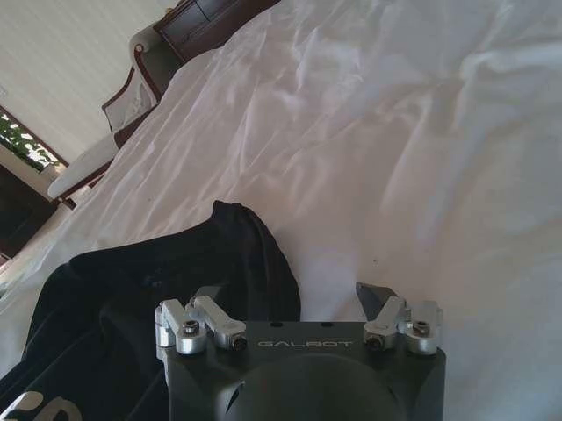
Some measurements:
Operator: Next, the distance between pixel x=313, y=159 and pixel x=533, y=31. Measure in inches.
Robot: 8.3in.
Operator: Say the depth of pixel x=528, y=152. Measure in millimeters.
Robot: 205mm.
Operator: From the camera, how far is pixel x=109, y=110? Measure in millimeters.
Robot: 3435mm.
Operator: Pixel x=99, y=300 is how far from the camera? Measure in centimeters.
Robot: 33.2cm.
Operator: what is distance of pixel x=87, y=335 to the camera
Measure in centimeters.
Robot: 30.5cm.
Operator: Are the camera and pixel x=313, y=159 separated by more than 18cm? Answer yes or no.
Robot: Yes.
